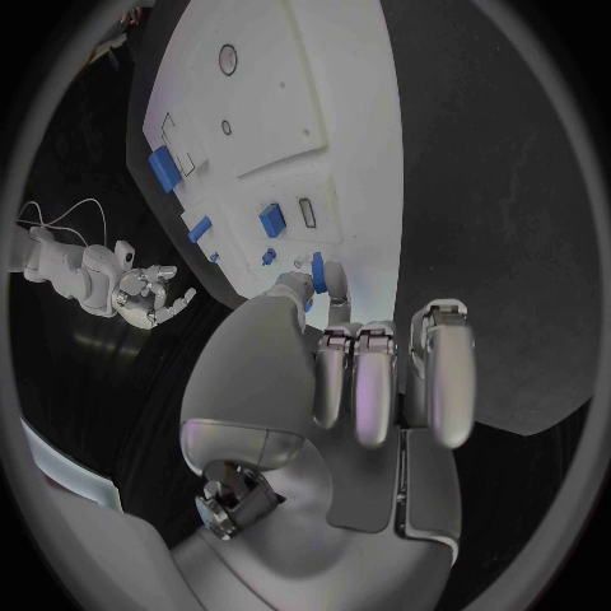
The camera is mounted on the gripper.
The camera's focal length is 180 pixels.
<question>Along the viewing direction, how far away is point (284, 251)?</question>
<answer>The camera is 20.7 centimetres from point (284, 251).</answer>
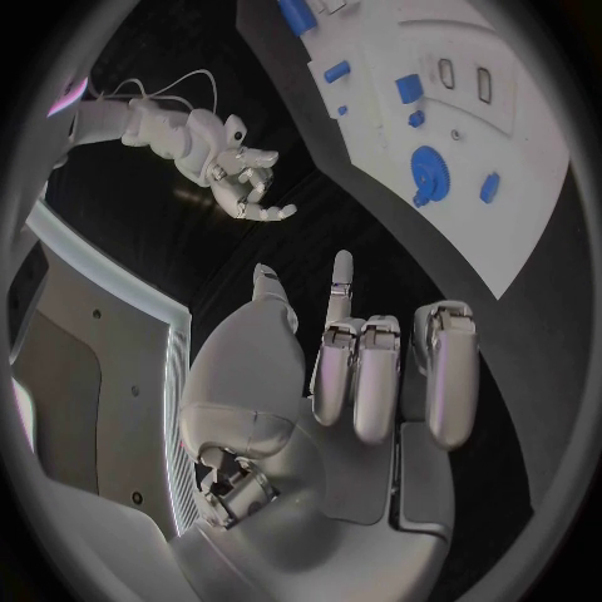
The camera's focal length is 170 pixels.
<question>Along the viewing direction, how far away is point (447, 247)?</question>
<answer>The camera is 21.5 centimetres from point (447, 247).</answer>
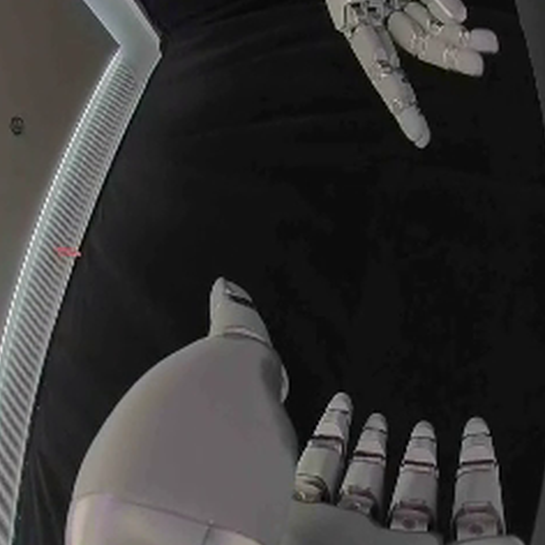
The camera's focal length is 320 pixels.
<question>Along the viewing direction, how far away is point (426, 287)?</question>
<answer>The camera is 60.9 centimetres from point (426, 287).</answer>
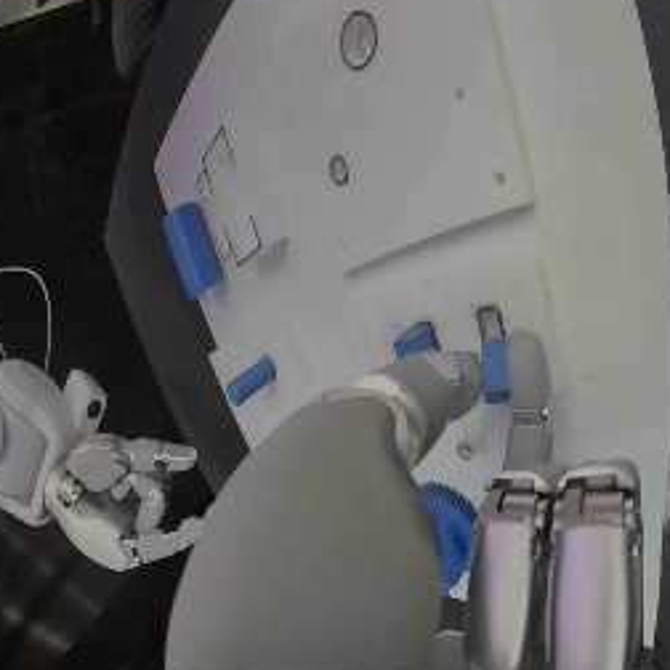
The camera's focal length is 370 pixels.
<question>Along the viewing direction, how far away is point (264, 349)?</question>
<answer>The camera is 28.2 centimetres from point (264, 349).</answer>
